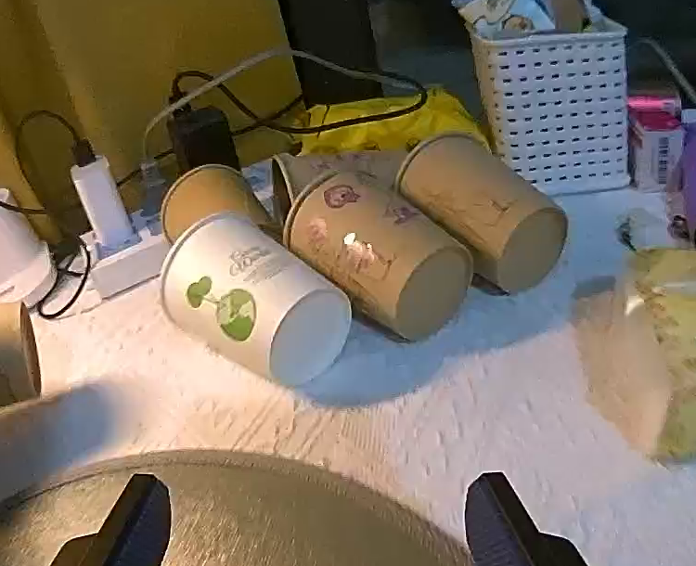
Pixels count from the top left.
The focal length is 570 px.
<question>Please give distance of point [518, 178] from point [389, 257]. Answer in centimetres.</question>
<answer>Approximately 8.9 centimetres.</answer>
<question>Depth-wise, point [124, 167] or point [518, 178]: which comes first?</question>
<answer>Point [518, 178].</answer>
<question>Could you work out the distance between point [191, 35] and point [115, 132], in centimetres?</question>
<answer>Approximately 9.4 centimetres.</answer>
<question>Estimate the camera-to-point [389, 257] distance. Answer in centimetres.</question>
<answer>Approximately 26.6 centimetres.</answer>
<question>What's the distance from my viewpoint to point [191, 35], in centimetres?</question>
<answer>Approximately 38.7 centimetres.</answer>
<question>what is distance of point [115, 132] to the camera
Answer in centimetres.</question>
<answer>Approximately 40.6 centimetres.</answer>
